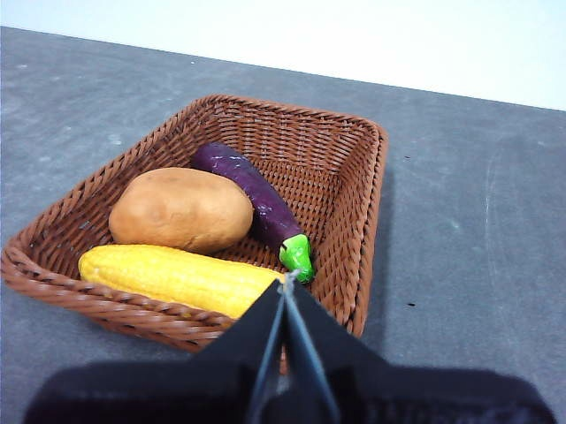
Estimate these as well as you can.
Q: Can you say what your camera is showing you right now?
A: A brown woven basket holding a corn cob, a potato and an eggplant sits on a grey surface, with the dark gripper in view at the bottom.
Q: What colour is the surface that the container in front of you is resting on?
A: Dark grey
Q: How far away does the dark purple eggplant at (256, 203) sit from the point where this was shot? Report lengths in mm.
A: 295 mm
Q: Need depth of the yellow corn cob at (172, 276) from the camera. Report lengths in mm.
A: 223 mm
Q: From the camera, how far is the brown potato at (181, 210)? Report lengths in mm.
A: 248 mm
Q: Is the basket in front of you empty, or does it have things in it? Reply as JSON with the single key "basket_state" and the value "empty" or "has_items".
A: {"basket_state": "has_items"}
